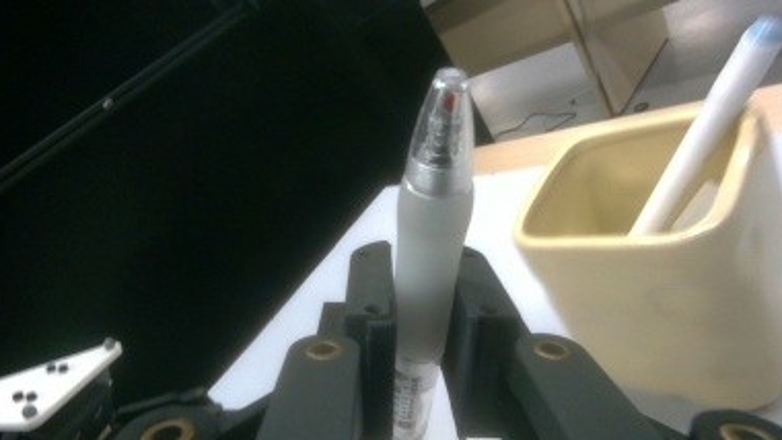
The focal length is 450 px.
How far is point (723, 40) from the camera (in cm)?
160.8
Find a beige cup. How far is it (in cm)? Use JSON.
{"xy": [676, 301], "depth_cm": 16.3}
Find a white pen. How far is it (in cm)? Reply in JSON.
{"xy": [764, 38], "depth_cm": 15.6}
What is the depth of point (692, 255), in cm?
14.8
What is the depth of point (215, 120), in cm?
121.6
